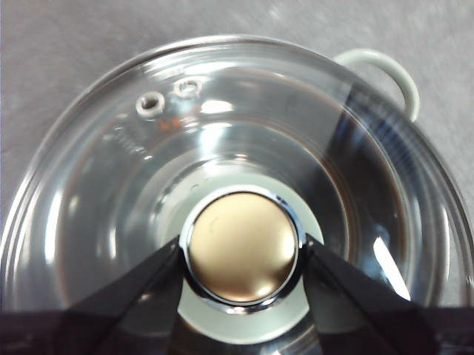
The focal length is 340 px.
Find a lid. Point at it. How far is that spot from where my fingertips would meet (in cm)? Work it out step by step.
Where the fingertips would meet: at (242, 245), depth ≈ 13.3 cm
Lid: at (201, 116), depth ≈ 17.8 cm
Forward = object depth - fingertip depth = 17.8 - 13.3 = 4.5 cm
Right of the fingertips ≈ -2.1 cm
Down from the fingertips ≈ -5.9 cm
Total distance = sqrt(forward^2 + right^2 + down^2) = sqrt(4.5^2 + (-2.1)^2 + (-5.9)^2) = 7.7 cm
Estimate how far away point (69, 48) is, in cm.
35.6
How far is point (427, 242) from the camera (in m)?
0.166
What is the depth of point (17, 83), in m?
0.346
